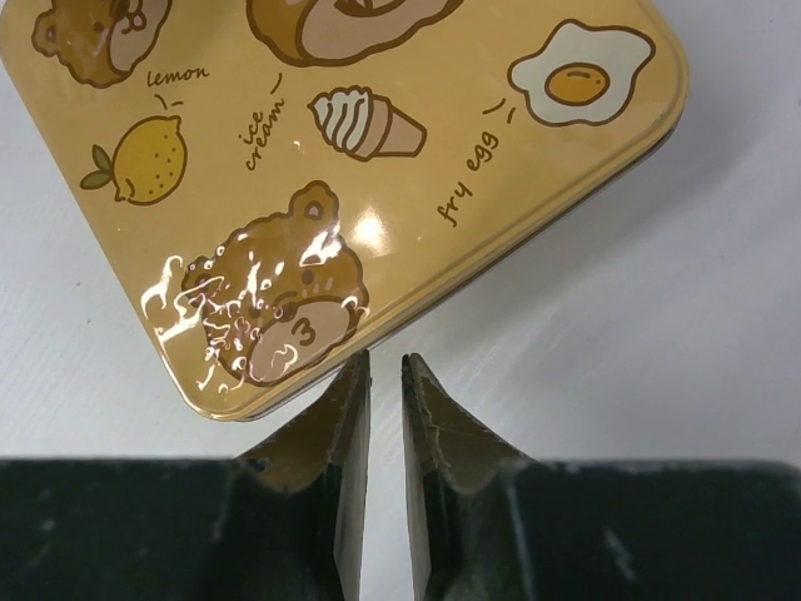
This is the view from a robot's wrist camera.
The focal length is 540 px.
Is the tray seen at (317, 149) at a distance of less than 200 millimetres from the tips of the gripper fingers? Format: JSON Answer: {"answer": true}
